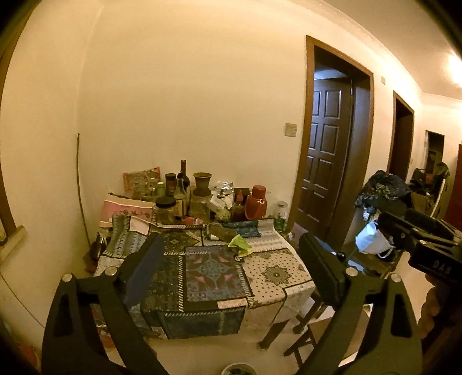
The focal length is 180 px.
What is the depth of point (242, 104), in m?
0.941
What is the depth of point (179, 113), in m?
0.878
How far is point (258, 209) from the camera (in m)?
0.783
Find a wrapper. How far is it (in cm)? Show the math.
Position in the image: (240, 244)
Opposite edges: (232, 238), (248, 255)
Span in the image = sqrt((248 - 232)**2 + (255 - 238)**2) = 23 px
Actual span ~ 8.6 cm
Depth = focal length * actual span / span in the image = 180 * 8.6 / 23 = 67.3 cm
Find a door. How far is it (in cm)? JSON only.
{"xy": [326, 156], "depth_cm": 173.9}
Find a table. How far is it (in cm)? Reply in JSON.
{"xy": [268, 277], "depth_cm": 51.6}
